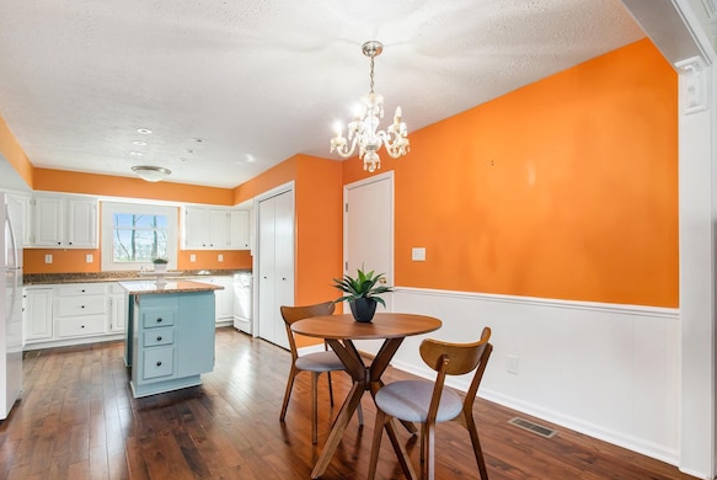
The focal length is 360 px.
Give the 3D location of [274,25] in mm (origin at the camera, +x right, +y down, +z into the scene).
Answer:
(-473, -1211, 2026)

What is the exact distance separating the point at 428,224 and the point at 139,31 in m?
2.66

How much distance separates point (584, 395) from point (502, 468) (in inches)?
33.2

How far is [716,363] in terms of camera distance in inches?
75.1

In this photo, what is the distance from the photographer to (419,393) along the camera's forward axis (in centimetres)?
187

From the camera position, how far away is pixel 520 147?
2817mm

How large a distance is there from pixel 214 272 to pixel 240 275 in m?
0.76

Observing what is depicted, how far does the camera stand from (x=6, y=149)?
3417 millimetres

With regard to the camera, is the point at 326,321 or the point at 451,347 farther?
the point at 326,321

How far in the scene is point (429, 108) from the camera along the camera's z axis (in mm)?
3183

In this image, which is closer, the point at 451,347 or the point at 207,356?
the point at 451,347

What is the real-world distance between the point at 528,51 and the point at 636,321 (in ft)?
5.98

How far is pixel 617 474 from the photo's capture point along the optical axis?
6.39 ft

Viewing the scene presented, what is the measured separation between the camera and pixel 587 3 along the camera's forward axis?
189 centimetres

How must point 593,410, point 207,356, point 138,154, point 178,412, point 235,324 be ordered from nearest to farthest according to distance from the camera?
1. point 593,410
2. point 178,412
3. point 207,356
4. point 138,154
5. point 235,324

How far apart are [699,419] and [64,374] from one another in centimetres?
518

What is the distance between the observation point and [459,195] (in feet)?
10.7

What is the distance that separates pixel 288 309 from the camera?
8.86 ft

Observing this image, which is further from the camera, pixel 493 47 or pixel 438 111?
pixel 438 111

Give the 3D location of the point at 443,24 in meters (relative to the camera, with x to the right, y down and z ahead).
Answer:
(0.48, -1.22, 2.03)

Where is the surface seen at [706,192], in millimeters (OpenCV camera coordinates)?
(1833, -250, 1896)

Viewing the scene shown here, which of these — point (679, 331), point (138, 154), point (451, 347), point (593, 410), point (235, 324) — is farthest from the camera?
point (235, 324)

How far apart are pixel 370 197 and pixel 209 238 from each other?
3628 mm
